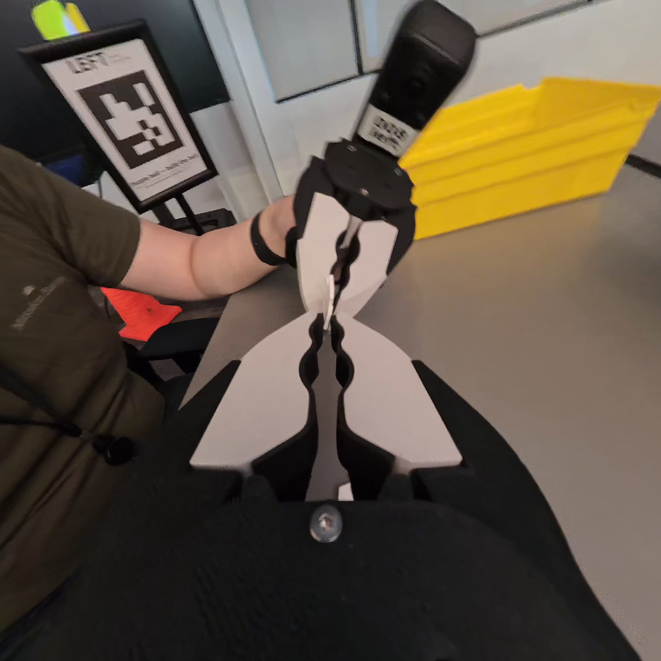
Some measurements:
1. what depth is the yellow plastic bin located at (529, 143) at
Roughly is fine. Answer in a sentence.
Seen from the camera, the yellow plastic bin located at (529, 143) lies at a depth of 30 centimeters.
2. How far from the camera would you say the black stand located at (125, 118) is? Roughly is fine. Answer in a sentence.
Relative to the camera, the black stand located at (125, 118) sits at a depth of 63 centimeters.
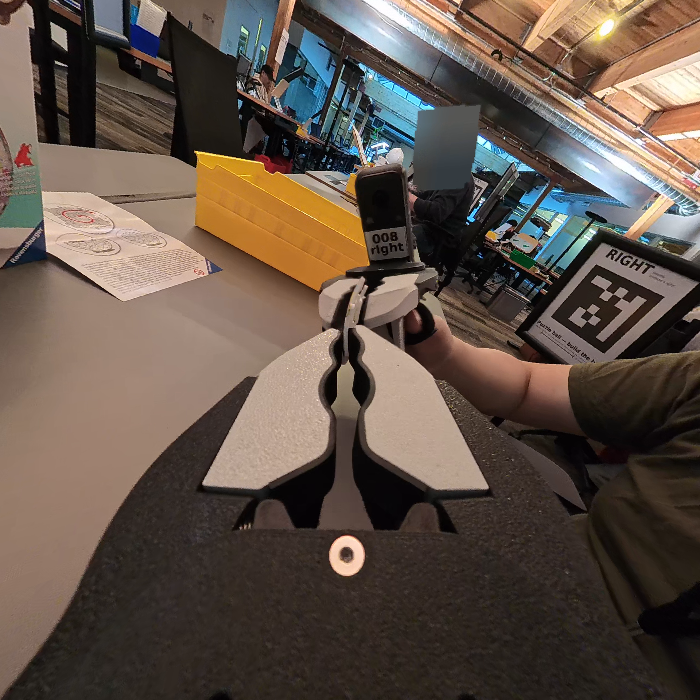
3. what depth is the yellow bin located at (272, 227) at
Roughly is fine. Answer in a sentence.
Seen from the camera, the yellow bin located at (272, 227) lies at a depth of 44 centimeters.
4. How far from the camera would you say the printed leaflet located at (125, 246) is? Roughly is fine. Answer in a sentence.
Relative to the camera, the printed leaflet located at (125, 246) sits at a depth of 33 centimeters.
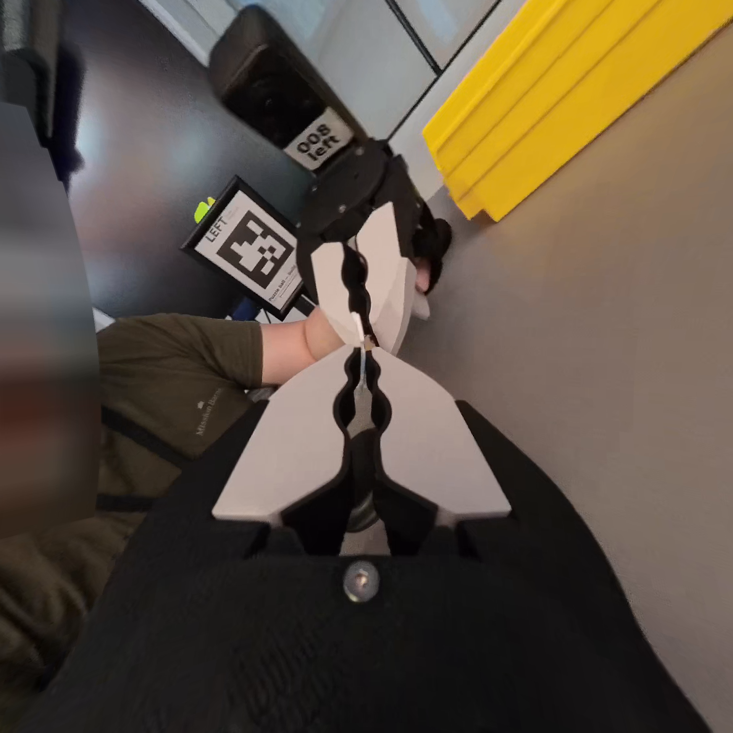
5. what depth is the framed black-and-white marker sign located at (250, 246) at
Roughly is fine. Answer in a sentence.
Seen from the camera, the framed black-and-white marker sign located at (250, 246) lies at a depth of 85 centimeters.
6. How far from the camera would you say the point at (421, 436) is? Roughly is fine. Answer in a sentence.
Relative to the camera, the point at (421, 436) sits at a depth of 8 centimeters.
